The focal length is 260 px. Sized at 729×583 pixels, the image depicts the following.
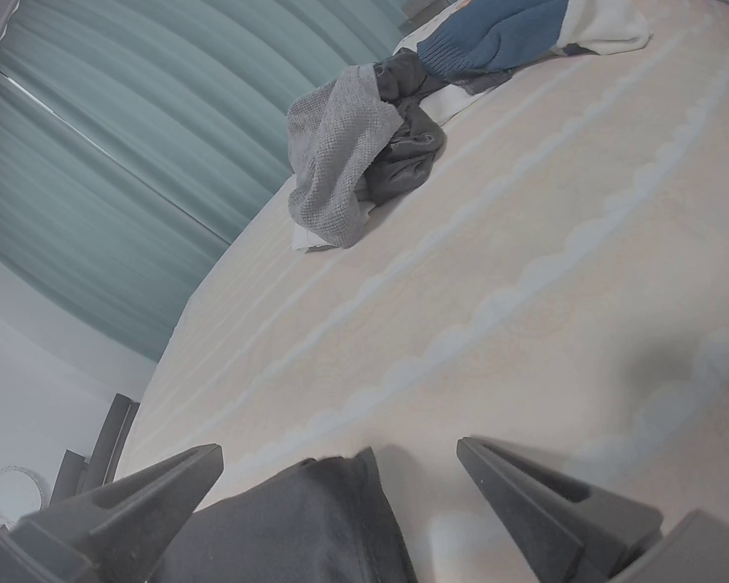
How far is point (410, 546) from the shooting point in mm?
72

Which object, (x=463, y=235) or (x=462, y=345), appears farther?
(x=463, y=235)

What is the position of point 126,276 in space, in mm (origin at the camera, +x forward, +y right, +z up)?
(1396, -1685, 151)

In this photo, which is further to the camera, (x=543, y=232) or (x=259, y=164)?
(x=259, y=164)

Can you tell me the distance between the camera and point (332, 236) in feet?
0.772

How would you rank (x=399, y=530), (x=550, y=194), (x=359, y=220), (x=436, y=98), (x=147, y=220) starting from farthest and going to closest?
(x=147, y=220), (x=436, y=98), (x=359, y=220), (x=550, y=194), (x=399, y=530)

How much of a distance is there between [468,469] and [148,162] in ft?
5.806

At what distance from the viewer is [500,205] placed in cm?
15.2

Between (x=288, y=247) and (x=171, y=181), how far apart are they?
136.2 cm

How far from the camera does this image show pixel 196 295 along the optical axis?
1117mm

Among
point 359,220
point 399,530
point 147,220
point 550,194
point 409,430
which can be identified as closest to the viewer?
point 399,530

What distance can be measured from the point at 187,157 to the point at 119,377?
198.5 centimetres

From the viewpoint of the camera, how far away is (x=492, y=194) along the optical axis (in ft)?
0.531

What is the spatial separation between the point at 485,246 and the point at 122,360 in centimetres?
283.0

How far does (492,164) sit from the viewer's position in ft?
0.590

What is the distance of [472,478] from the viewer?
0.251ft

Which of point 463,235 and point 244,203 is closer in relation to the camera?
point 463,235

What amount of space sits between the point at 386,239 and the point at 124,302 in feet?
7.483

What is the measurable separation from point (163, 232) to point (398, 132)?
66.89 inches

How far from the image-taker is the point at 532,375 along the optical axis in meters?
0.089

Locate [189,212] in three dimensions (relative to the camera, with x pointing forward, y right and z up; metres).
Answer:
(1.303, -1.018, 0.497)

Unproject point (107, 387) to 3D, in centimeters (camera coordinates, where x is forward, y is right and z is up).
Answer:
(146.6, -219.8, -77.9)

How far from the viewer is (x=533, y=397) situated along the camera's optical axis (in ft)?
0.274
